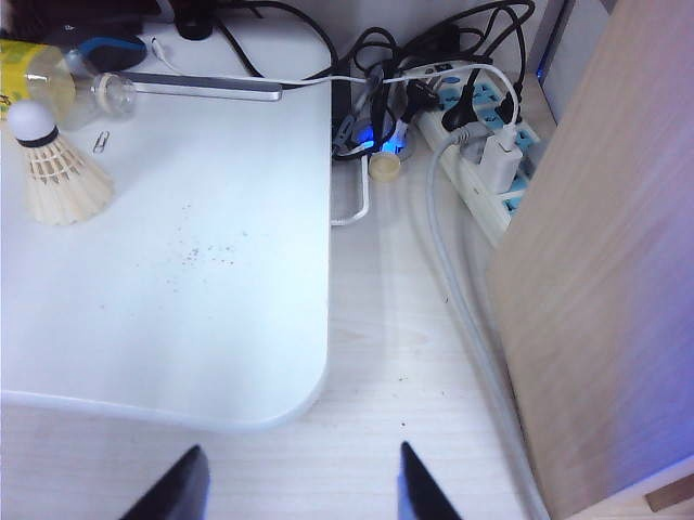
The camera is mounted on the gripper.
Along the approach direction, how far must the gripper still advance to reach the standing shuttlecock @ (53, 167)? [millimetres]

245 mm

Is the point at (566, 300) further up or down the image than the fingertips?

up

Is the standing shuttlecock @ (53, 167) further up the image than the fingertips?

yes

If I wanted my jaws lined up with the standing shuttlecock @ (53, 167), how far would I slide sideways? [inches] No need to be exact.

8 in to the left

